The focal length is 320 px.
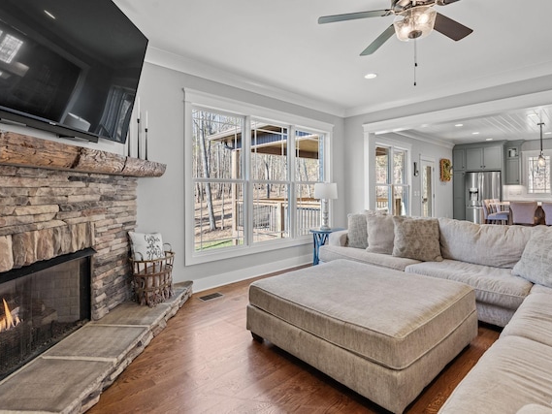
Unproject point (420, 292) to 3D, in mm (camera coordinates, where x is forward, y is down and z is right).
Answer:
(2125, 567, 957)

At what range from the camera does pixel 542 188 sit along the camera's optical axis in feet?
26.8

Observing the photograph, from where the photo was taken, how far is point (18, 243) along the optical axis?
179cm

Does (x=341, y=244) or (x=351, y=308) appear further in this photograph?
(x=341, y=244)

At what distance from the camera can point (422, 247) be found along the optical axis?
3309mm

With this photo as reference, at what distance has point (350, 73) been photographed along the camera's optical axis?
3910mm

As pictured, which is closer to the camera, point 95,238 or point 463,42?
point 95,238

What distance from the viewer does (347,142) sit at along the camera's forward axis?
5.66m

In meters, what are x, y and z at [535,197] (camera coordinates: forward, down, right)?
(8.14, -0.24, 6.54)

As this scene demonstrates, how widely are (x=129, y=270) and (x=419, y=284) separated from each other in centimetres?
247

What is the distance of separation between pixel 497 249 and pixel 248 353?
2.46 m

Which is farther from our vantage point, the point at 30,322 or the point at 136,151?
the point at 136,151

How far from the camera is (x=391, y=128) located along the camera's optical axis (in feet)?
16.7

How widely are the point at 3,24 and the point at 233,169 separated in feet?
9.02

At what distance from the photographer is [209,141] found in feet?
12.7

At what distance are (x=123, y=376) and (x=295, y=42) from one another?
3.13m

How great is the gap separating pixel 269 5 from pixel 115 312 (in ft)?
9.13

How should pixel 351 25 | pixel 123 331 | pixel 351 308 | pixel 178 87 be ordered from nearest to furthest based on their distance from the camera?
pixel 351 308 < pixel 123 331 < pixel 351 25 < pixel 178 87

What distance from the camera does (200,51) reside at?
3.29m

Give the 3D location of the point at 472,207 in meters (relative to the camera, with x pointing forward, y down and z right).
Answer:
(8.70, 0.03, 5.32)

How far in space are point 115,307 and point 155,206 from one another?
1082 mm

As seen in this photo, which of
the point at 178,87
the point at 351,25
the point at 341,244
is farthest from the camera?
the point at 341,244

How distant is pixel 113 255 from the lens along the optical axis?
8.86 feet
